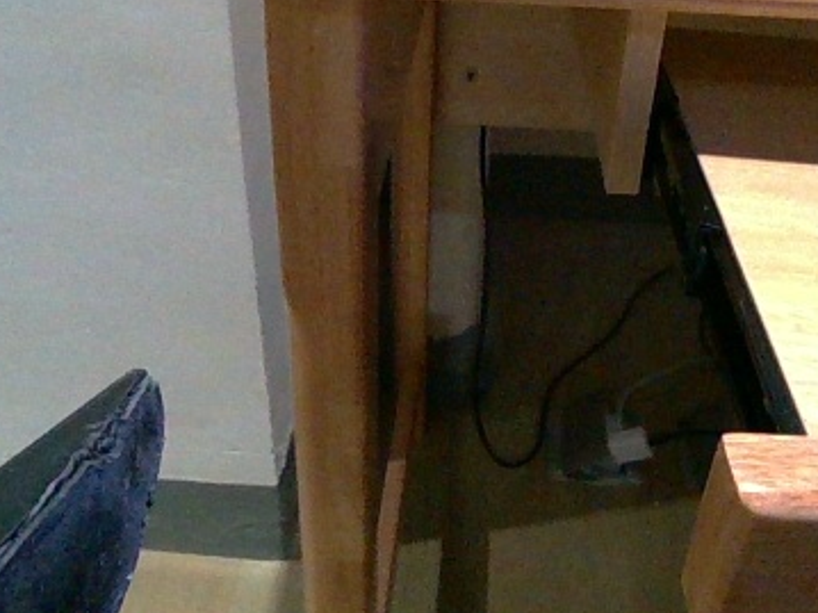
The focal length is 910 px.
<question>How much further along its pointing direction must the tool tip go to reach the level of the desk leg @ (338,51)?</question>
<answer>roughly 24.3 centimetres</answer>
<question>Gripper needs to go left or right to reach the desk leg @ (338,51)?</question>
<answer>left</answer>
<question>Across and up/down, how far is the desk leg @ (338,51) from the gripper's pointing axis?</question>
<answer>4.6 centimetres left / 4.3 centimetres down</answer>
